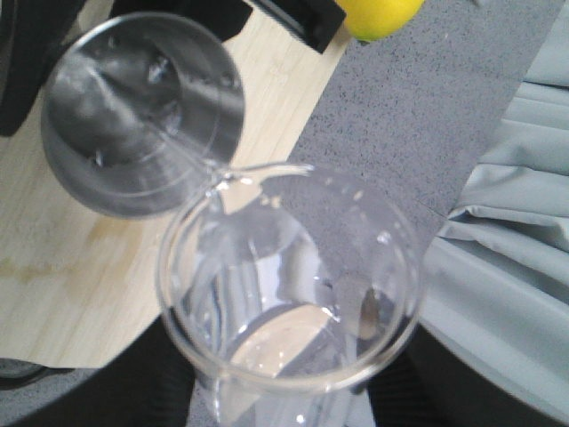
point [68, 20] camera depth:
0.111 m
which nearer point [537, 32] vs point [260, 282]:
point [260, 282]
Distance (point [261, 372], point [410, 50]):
0.374 m
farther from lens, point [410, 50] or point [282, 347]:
point [410, 50]
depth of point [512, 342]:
0.523 m
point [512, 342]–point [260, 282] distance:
0.518 m
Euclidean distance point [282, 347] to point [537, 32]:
0.591 m
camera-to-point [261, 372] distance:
0.109 m
